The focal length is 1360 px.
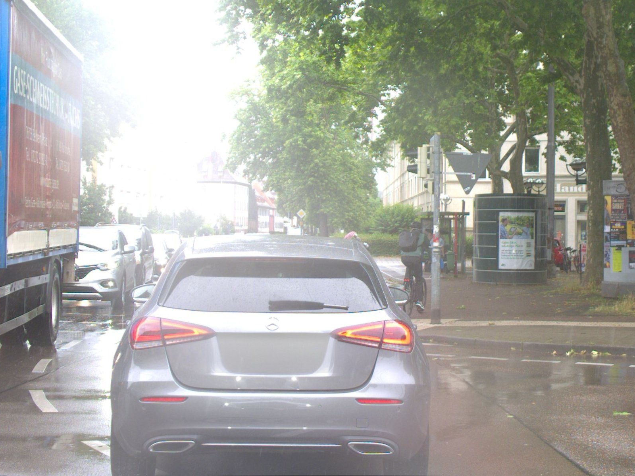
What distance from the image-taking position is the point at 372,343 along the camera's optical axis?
6.97 m

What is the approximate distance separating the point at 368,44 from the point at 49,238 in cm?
3786

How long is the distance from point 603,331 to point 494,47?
25876mm

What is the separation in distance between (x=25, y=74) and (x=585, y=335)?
10.8 m

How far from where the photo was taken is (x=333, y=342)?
6997 mm

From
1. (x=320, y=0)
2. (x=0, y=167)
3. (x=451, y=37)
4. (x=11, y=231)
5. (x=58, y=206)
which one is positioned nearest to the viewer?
(x=0, y=167)

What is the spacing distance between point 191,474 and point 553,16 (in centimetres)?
2823

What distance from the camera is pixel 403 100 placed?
168ft

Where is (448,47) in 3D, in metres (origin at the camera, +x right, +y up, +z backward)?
(4.12, 5.97, -42.78)

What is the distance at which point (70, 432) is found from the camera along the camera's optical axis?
682 cm

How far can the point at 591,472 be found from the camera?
8557 mm

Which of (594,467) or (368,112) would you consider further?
(368,112)

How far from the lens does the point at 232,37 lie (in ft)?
126

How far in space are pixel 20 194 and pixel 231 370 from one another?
272 inches

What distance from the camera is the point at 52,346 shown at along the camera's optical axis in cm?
687

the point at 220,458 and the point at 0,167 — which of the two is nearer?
the point at 220,458

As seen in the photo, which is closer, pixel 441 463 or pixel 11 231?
pixel 441 463

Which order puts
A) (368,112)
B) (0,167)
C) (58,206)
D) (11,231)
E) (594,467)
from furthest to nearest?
1. (368,112)
2. (58,206)
3. (11,231)
4. (0,167)
5. (594,467)

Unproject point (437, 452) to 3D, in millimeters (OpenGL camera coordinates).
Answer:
(620, -1094, -6992)

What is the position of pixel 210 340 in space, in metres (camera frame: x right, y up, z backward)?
(-0.54, -0.52, -6.90)

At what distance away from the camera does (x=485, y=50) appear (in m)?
43.4

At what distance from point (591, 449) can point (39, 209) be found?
6.85m

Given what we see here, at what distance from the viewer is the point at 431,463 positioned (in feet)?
22.7
